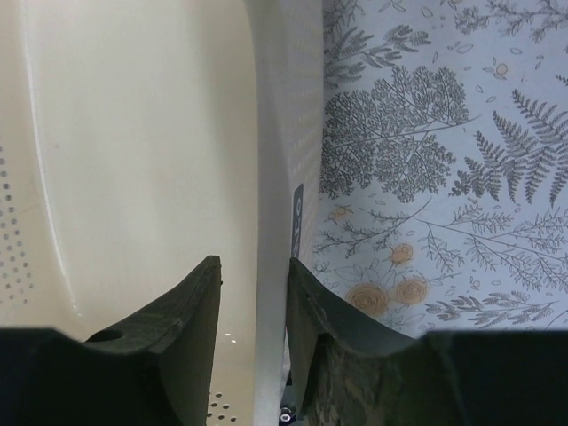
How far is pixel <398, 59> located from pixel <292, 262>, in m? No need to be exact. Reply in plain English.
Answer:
The straight-line distance between pixel <398, 59> and pixel <292, 262> is 0.22 m.
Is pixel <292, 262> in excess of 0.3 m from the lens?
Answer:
nope
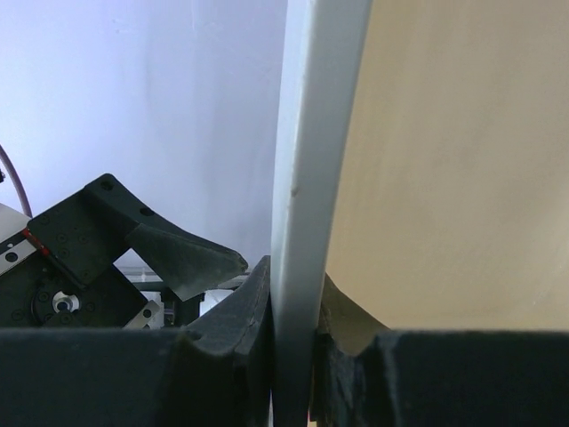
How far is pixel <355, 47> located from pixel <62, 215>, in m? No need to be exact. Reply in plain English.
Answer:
The straight-line distance between pixel <355, 47> and pixel <62, 215> is 0.23 m.
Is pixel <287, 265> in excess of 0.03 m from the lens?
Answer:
yep
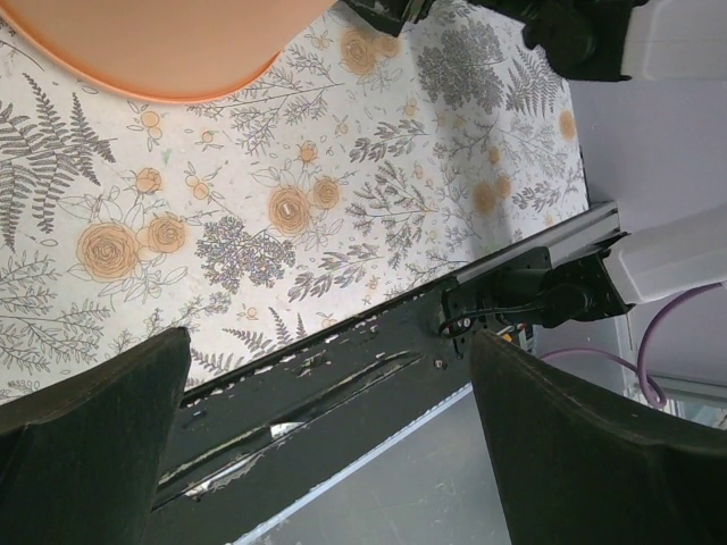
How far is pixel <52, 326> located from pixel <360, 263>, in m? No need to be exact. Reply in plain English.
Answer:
The straight-line distance between pixel <52, 326> and pixel <360, 263> is 0.26 m.
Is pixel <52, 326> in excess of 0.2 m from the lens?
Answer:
yep
